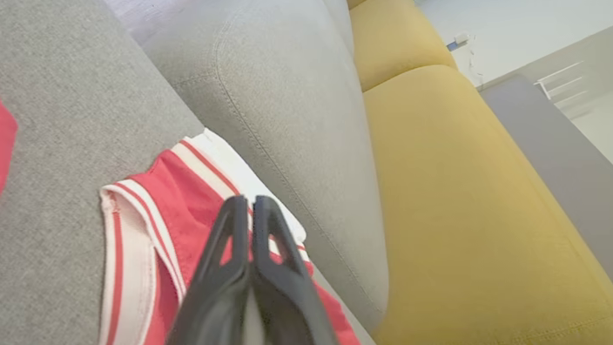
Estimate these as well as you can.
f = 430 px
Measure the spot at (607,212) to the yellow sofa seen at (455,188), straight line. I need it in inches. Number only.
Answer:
17.1
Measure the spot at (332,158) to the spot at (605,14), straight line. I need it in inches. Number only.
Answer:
67.5
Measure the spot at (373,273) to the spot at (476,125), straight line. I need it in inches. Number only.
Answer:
25.0
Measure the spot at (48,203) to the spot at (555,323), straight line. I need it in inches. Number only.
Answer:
29.3
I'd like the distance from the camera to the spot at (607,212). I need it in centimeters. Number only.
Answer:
113.4
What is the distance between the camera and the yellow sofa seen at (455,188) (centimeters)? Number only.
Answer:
99.7
